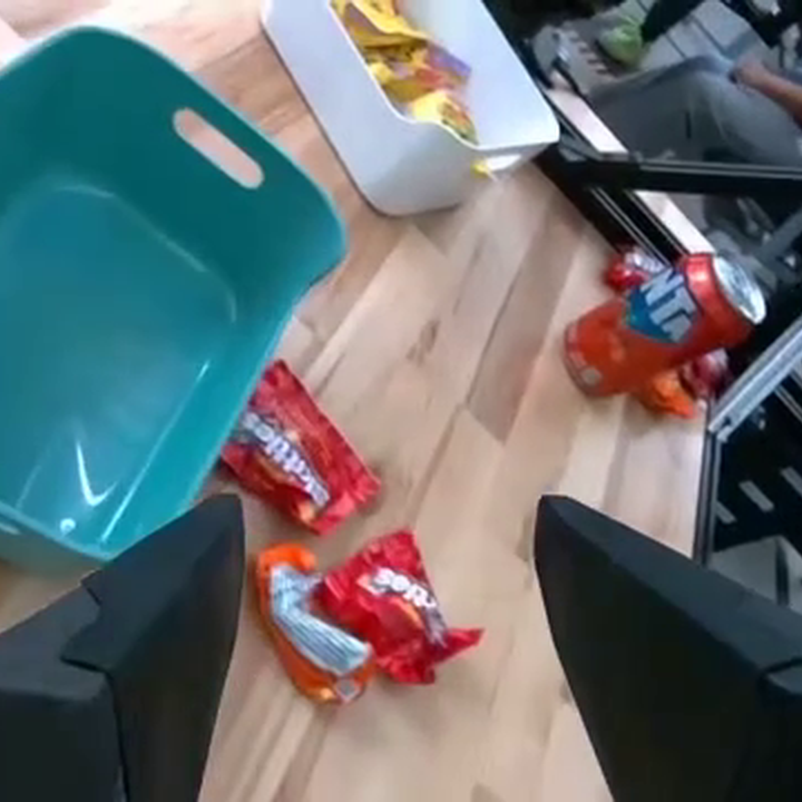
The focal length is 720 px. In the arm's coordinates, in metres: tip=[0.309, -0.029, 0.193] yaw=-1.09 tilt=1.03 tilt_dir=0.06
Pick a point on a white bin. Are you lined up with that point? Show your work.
White bin: pixel (408, 159)
Going straight down, the gripper lands at: (41, 711)
Error right in the image ≈ 0.138 m
Error up in the image ≈ 0.321 m
Image right, in the arm's axes = (cos(yaw), sin(yaw)) = (cos(-1.09), sin(-1.09)) = (0.462, -0.887)
Image up, in the arm's axes = (-sin(yaw), cos(yaw)) = (0.887, 0.462)
Move = error right × image right + error up × image up = 0.138 × (0.462, -0.887) + 0.321 × (0.887, 0.462) = (0.348, 0.026) m
New position = tip + move = (0.309, -0.029) + (0.348, 0.026) = (0.657, -0.003) m
Length of the move = √(0.348² + 0.026²) = 0.349 m
Lined up (within 0.02 m)? 0.349 ≥ 0.02, so no
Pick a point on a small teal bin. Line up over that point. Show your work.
Small teal bin: pixel (27, 299)
Going straight down, the gripper lands at: (41, 711)
Error right in the image ≈ -0.042 m
Error up in the image ≈ 0.162 m
Image right, in the arm's axes = (cos(yaw), sin(yaw)) = (cos(-1.09), sin(-1.09)) = (0.462, -0.887)
Image up, in the arm's axes = (-sin(yaw), cos(yaw)) = (0.887, 0.462)
Move = error right × image right + error up × image up = -0.042 × (0.462, -0.887) + 0.162 × (0.887, 0.462) = (0.124, 0.112) m
New position = tip + move = (0.309, -0.029) + (0.124, 0.112) = (0.433, 0.083) m
Length of the move = √(0.124² + 0.112²) = 0.167 m
Already lined up (within 0.02 m)? 0.167 ≥ 0.02, so no
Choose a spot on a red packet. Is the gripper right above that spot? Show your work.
Red packet: pixel (375, 598)
Going straight down, the gripper lands at: (41, 711)
Error right in the image ≈ 0.136 m
Error up in the image ≈ 0.060 m
Image right, in the arm's axes = (cos(yaw), sin(yaw)) = (cos(-1.09), sin(-1.09)) = (0.462, -0.887)
Image up, in the arm's axes = (-sin(yaw), cos(yaw)) = (0.887, 0.462)
Move = error right × image right + error up × image up = 0.136 × (0.462, -0.887) + 0.060 × (0.887, 0.462) = (0.116, -0.093) m
New position = tip + move = (0.309, -0.029) + (0.116, -0.093) = (0.425, -0.122) m
Length of the move = √(0.116² + (-0.093)²) = 0.149 m
Lined up (within 0.02 m)? 0.149 ≥ 0.02, so no
